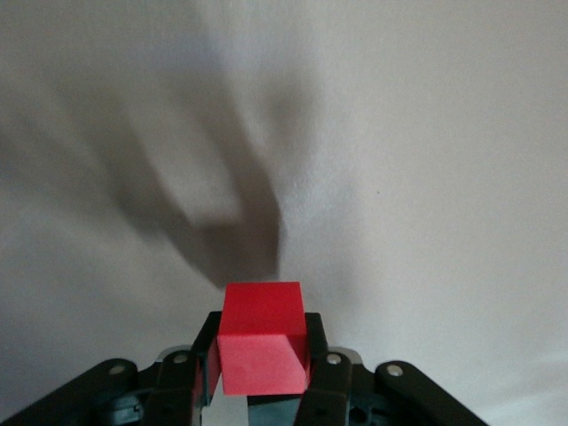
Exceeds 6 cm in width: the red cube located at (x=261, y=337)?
no
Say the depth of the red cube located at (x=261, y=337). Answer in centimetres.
14
